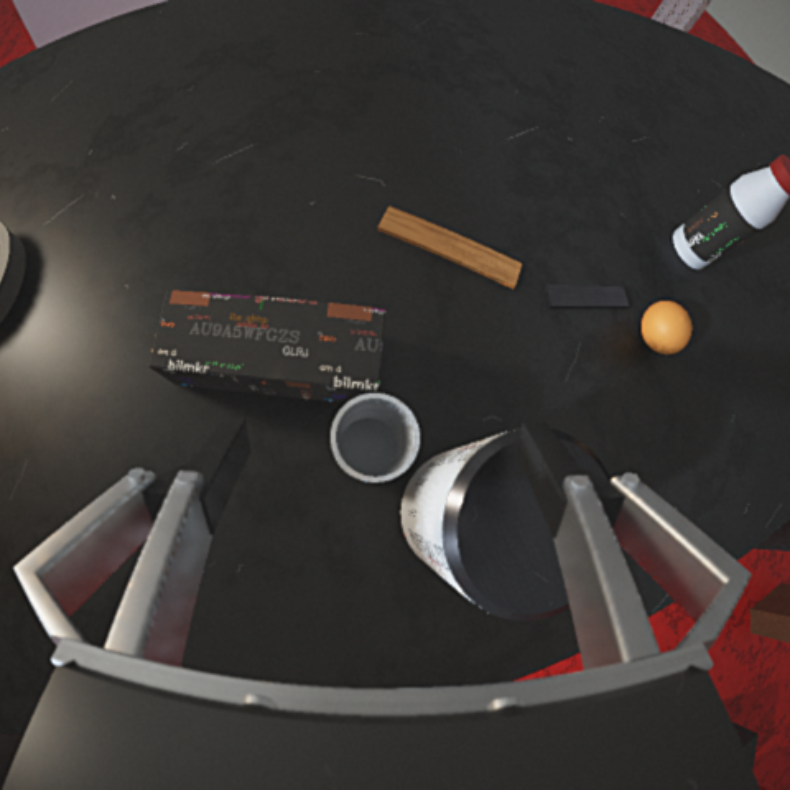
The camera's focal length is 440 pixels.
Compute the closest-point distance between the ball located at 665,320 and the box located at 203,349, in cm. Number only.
19.2
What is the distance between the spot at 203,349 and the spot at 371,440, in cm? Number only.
10.6
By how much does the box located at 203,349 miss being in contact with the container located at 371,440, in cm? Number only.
0.4
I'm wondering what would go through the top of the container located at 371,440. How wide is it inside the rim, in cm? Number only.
3.7
